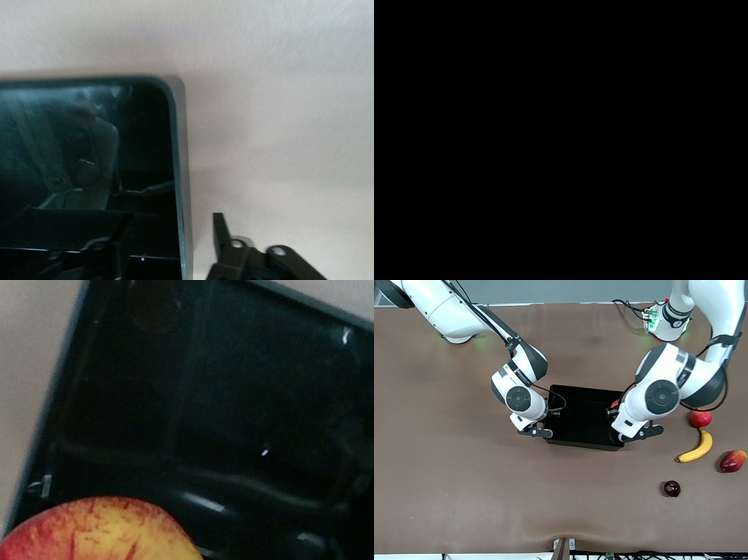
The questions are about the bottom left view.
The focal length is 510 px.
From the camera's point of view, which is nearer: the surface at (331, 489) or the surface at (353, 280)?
surface at (353, 280)
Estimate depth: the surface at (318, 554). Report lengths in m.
0.440
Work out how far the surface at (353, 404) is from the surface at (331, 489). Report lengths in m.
0.072
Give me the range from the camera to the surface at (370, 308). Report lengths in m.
0.359
